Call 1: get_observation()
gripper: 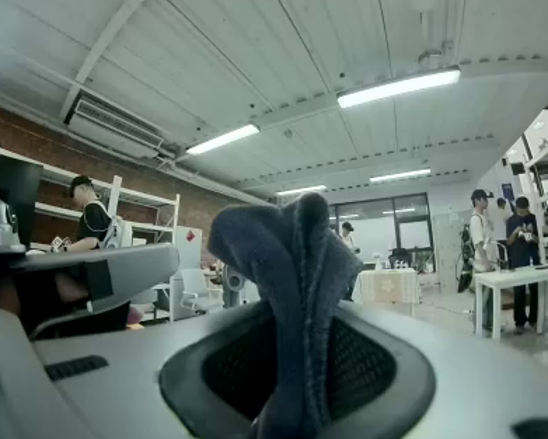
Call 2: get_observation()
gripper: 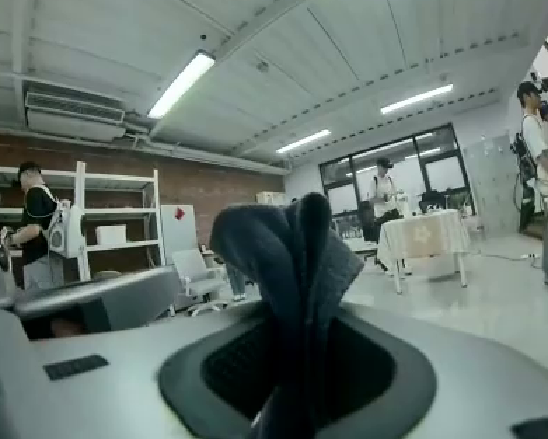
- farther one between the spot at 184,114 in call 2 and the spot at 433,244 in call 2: the spot at 184,114 in call 2
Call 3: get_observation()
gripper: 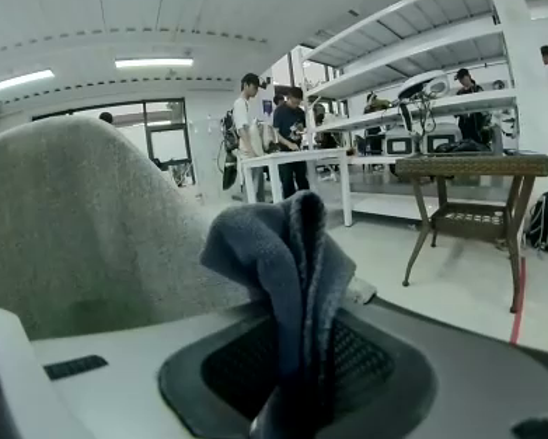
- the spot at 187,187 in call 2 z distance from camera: 3.87 m
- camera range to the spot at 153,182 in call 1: 3.59 m
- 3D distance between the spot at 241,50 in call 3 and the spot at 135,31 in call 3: 1.73 m
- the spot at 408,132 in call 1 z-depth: 2.78 m
